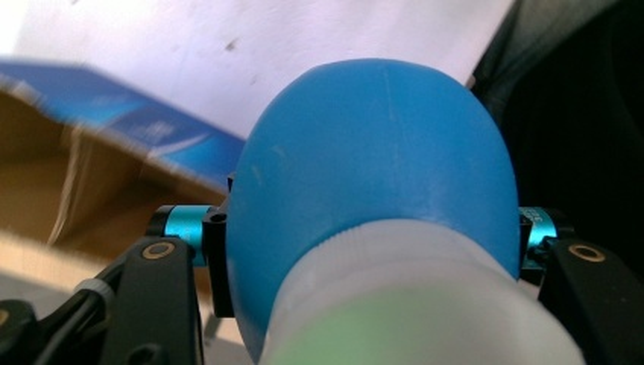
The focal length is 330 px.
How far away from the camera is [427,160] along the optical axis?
0.079m

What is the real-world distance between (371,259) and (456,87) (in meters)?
0.056

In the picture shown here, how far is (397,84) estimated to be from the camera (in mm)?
86

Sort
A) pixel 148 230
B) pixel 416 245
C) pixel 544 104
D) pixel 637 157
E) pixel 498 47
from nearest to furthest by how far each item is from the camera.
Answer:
1. pixel 416 245
2. pixel 148 230
3. pixel 637 157
4. pixel 544 104
5. pixel 498 47

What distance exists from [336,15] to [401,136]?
319mm

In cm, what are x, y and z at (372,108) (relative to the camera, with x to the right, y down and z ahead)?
(1.3, -1.8, 8.3)

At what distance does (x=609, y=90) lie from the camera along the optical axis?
1.158 ft

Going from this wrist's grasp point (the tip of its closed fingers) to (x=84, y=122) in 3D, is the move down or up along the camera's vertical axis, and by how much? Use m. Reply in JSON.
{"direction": "up", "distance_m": 0.046}

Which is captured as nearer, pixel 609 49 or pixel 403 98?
pixel 403 98

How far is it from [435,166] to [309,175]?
0.030m

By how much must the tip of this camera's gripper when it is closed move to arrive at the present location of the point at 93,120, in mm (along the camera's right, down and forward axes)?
(-166, -48, 111)

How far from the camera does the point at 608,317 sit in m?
0.064

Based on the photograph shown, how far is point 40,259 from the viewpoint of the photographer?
9.22 inches

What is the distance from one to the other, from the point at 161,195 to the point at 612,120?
1.645ft

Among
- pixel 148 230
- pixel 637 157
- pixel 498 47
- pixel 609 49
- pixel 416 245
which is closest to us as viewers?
pixel 416 245

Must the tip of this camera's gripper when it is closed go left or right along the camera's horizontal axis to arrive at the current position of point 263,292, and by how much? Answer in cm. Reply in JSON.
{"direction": "left", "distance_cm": 2.5}

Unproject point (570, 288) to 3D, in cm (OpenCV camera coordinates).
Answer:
(5.6, 2.4, 7.3)

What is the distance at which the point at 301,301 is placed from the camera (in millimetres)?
61

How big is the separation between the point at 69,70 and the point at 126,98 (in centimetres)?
5.5

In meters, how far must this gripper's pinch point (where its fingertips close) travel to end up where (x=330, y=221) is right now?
0.038

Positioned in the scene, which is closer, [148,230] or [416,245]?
[416,245]

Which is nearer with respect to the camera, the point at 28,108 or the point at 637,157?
the point at 28,108

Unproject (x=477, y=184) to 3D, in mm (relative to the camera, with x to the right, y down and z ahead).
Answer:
(39, 1, 82)

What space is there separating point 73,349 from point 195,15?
0.352 meters

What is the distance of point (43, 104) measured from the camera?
0.210 m

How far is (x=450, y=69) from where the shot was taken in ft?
1.243

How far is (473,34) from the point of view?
0.370 metres
